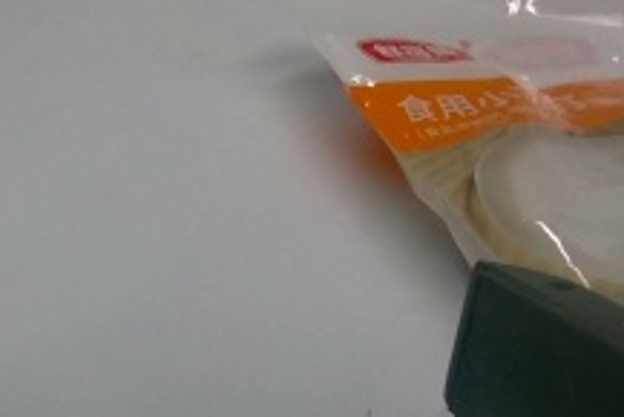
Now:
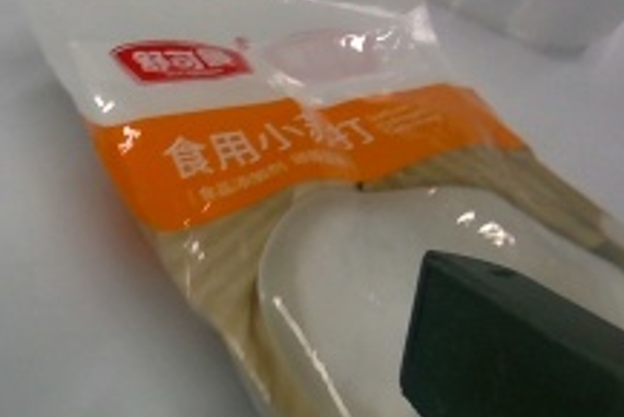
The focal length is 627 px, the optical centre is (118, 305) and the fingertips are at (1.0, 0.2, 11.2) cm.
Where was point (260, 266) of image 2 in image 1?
[476, 168]
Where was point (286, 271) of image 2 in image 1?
[500, 174]
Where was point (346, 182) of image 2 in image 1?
[558, 129]
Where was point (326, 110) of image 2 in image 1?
[543, 89]
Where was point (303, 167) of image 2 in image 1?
[517, 115]
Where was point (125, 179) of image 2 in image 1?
[369, 119]
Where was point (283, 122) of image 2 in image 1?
[500, 90]
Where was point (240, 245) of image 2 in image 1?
[460, 161]
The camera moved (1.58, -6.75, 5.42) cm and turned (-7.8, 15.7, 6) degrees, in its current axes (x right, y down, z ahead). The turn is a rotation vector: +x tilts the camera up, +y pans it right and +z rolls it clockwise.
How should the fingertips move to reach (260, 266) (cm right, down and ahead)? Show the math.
In image 1: (476, 168)
Lens distortion: small
With the camera's turn undone = (476, 168) rotated by (7.8, -15.7, -6) degrees = (265, 68)
Parallax in y = 68 - 266 = -198 px
Pixels from centre = 68 - 305 = -237 px
Depth = (focal length * move down - pixels from centre * move ahead) / parallax = (627 * (-6.75) - (-237) * 5.42) / (-198) = (-4232.25 - (-1284.54)) / (-198) = -2947.71 / (-198) = 14.9 cm
Right of the camera = (x - centre x) * depth / focal length = (260 - 118) * 14.9 / 627 = 3.4 cm
Down from the camera = (y - centre y) * depth / focal length = (266 - 305) * 14.9 / 627 = -0.9 cm
Offset = (right, down, depth) - fingertips = (3.4, -0.9, 14.9) - (1.0, 0.2, 11.2) = (2.4, -1.1, 3.7) cm
Would the fingertips close on that exact spot? no
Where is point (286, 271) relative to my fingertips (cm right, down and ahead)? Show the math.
In image 1: (500, 174)
Lens distortion: small
With the camera's turn undone = (500, 174) rotated by (7.8, -15.7, -6) degrees = (286, 74)
Parallax in y = 74 - 271 = -197 px
Pixels from centre = 74 - 305 = -231 px
Depth = (focal length * move down - pixels from centre * move ahead) / parallax = (627 * (-6.75) - (-231) * 5.42) / (-197) = (-4232.25 - (-1252.02)) / (-197) = -2980.23 / (-197) = 15.1 cm
Right of the camera = (x - centre x) * depth / focal length = (286 - 118) * 15.1 / 627 = 4.0 cm
Down from the camera = (y - centre y) * depth / focal length = (271 - 305) * 15.1 / 627 = -0.8 cm
Offset = (right, down, depth) - fingertips = (4.0, -0.8, 15.1) - (1.0, 0.2, 11.2) = (3.0, -1.0, 3.9) cm
Would the fingertips close on that exact spot? no
